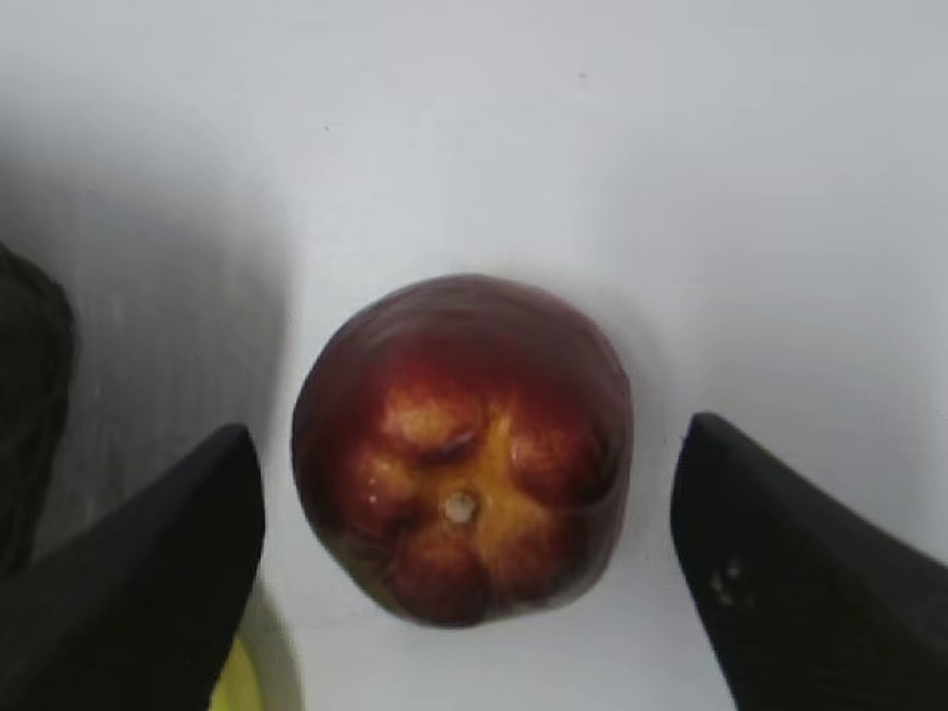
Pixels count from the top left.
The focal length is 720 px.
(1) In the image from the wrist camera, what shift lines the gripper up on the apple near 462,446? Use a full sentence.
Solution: Aiming the tool tip at the apple near 462,446 without moving forward requires 0.1 cm to the left and 1.4 cm up.
